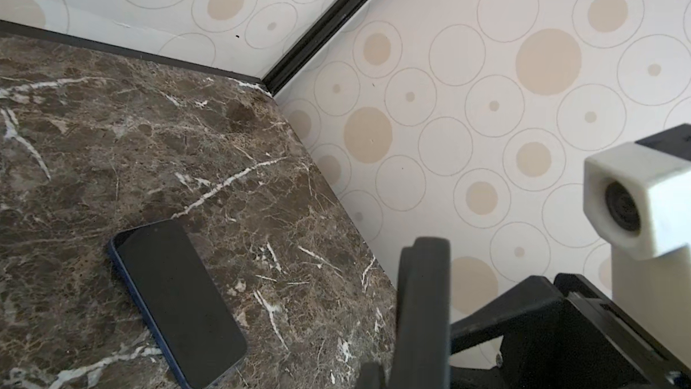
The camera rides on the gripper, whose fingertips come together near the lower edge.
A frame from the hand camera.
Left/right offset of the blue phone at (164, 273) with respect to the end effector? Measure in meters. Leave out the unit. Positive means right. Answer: -0.203
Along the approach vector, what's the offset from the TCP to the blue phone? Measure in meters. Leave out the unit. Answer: 0.209
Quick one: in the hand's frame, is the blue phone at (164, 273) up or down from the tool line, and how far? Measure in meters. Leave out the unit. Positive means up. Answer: -0.151
